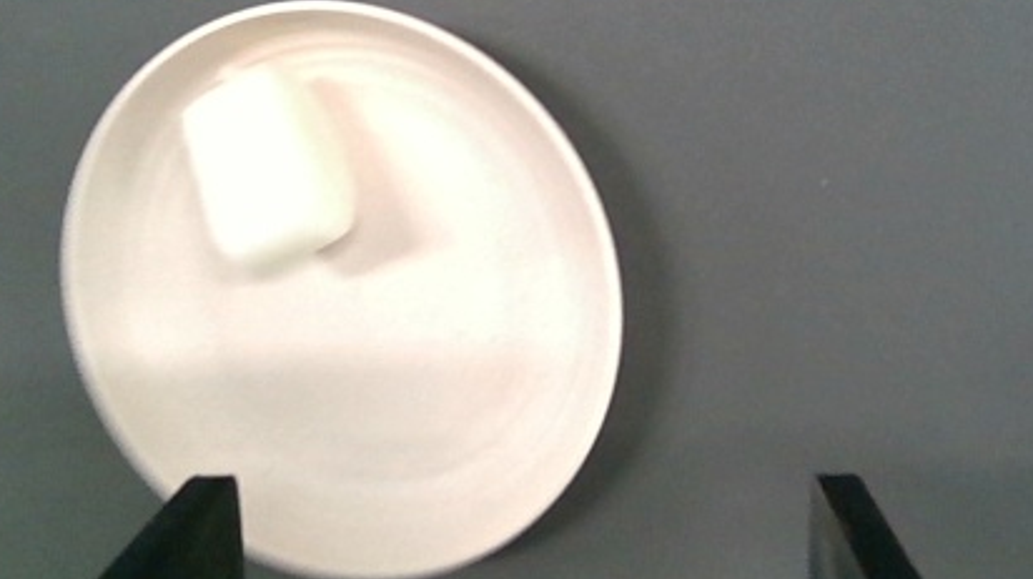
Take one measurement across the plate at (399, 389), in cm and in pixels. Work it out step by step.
Actual size ≈ 19.5 cm
Edges: (102, 121), (586, 456)
Size in pixels = √((586 − 102)² + (456 − 121)²) = 589 px
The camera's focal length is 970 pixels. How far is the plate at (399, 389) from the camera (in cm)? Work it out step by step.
Distance = focal length × actual size / size in pixels = 970 × 19.5 / 589 = 32.1 cm
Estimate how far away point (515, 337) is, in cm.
32.6
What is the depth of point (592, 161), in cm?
32.2
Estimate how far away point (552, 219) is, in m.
0.314
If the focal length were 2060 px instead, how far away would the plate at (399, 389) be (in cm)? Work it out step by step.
Distance = focal length × actual size / size in pixels = 2060 × 19.5 / 589 = 68.2 cm
